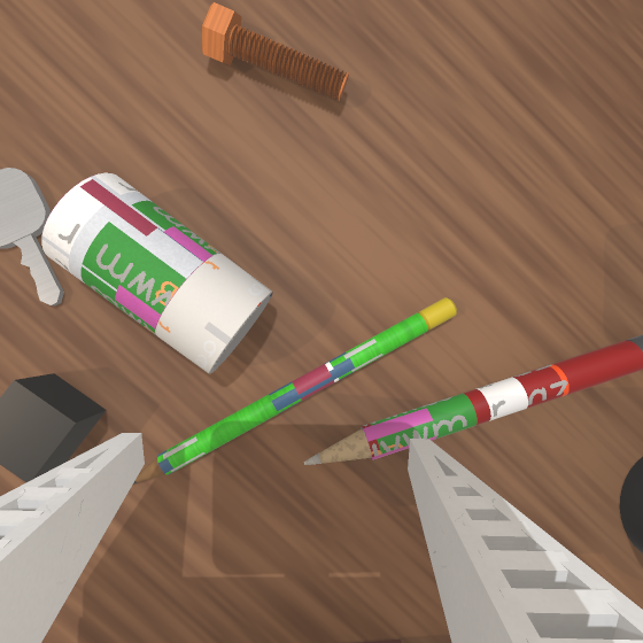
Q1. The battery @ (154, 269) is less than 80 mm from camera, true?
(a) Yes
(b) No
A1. b

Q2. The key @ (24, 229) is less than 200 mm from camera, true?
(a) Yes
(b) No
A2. a

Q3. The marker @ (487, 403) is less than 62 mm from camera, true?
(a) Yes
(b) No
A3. b

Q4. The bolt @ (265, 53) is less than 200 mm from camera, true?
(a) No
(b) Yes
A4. b

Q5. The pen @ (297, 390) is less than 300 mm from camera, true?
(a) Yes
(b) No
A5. a

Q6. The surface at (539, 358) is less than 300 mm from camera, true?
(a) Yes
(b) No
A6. a

